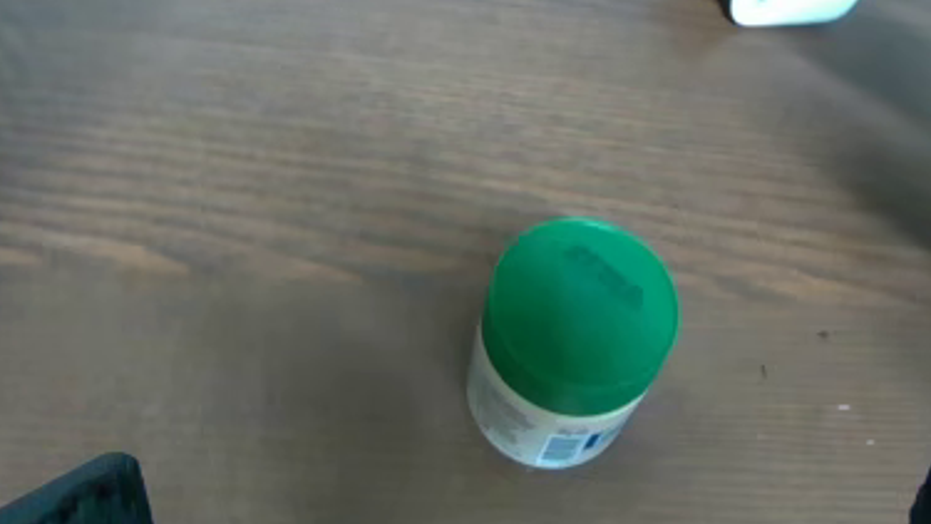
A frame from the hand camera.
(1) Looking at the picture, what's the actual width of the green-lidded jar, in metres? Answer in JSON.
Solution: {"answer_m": 0.059}
